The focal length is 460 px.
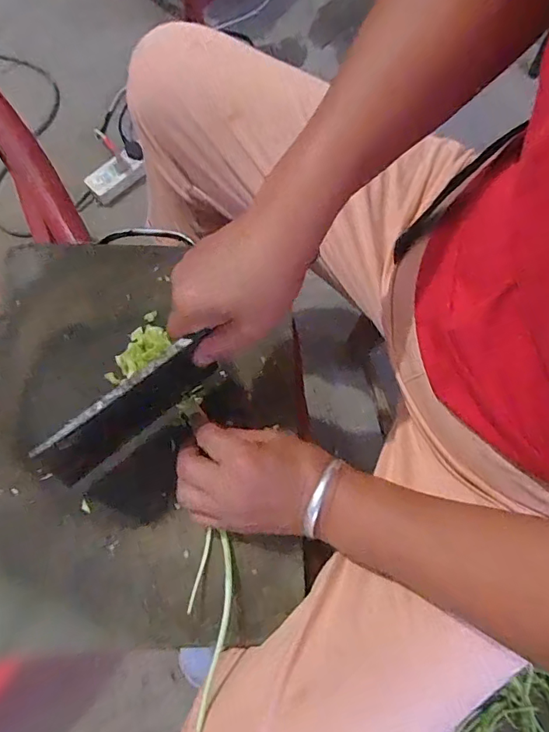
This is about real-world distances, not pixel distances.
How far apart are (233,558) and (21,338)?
0.897 feet

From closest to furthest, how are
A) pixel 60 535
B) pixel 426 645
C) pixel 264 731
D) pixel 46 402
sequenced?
pixel 264 731 < pixel 426 645 < pixel 60 535 < pixel 46 402

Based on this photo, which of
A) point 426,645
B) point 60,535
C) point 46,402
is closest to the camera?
point 426,645

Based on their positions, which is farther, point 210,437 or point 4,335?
point 4,335

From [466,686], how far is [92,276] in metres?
0.45

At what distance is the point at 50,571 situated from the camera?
35.3 centimetres

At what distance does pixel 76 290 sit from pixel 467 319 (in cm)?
34.4

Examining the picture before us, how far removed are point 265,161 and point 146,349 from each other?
0.676ft

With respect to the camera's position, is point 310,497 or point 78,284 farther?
point 78,284

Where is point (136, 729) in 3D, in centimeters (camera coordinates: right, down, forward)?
(-20.9, 55.3, 66.5)

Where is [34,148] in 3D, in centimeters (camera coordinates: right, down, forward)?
(-26.5, -23.9, 50.6)

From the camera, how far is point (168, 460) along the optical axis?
15.17 inches

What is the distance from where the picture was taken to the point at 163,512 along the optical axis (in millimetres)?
374

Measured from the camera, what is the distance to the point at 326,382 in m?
0.83

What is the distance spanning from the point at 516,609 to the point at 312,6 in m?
1.29

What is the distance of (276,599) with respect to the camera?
0.36m

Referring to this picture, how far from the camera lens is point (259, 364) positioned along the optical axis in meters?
0.42

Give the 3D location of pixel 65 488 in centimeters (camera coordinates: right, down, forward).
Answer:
(-17.4, 10.2, 36.9)

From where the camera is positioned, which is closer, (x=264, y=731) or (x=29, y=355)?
(x=264, y=731)

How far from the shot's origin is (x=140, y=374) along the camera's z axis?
0.31 m

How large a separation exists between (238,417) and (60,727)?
61.7 centimetres

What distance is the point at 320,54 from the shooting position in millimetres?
1099

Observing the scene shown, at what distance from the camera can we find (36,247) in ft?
1.45
